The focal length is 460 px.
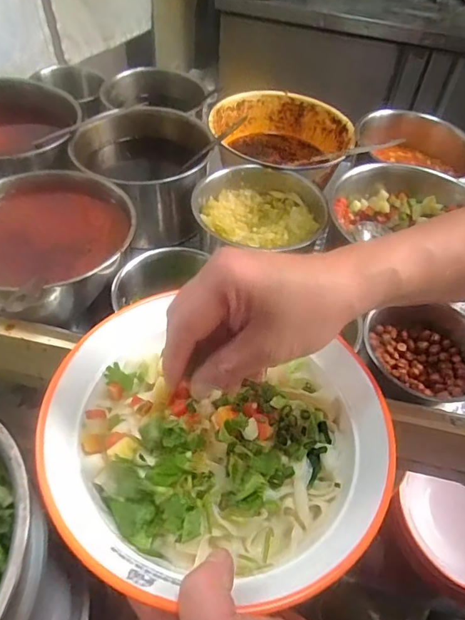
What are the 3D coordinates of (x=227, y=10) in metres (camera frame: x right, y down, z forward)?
(-0.015, -0.929, 1.360)

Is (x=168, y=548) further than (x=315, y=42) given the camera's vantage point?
No

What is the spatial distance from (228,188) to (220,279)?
14.03 inches

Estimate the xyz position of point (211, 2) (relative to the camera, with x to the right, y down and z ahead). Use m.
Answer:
(-0.065, -0.945, 1.347)

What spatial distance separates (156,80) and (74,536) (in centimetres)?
66.0

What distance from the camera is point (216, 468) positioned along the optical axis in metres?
0.292

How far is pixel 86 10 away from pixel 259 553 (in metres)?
0.955

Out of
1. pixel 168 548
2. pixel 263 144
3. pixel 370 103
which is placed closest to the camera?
pixel 168 548

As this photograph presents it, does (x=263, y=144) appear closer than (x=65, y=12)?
Yes

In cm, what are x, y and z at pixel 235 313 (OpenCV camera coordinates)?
(0.2, 0.1, 23.7)

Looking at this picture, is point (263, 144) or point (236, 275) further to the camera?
point (263, 144)

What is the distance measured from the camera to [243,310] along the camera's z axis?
23.5 cm

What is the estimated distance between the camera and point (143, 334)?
1.181 feet

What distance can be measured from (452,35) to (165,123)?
1222 millimetres

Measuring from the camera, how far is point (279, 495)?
0.295 metres

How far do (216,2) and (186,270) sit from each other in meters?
1.240

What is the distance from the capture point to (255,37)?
4.791 feet

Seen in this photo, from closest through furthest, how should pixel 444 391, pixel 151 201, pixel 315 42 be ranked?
1. pixel 444 391
2. pixel 151 201
3. pixel 315 42

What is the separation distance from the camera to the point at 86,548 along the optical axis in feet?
0.805

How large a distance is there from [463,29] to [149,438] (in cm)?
162.8

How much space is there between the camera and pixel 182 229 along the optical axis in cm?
59.7

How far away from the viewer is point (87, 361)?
0.335 m

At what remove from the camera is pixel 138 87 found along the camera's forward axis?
0.703m
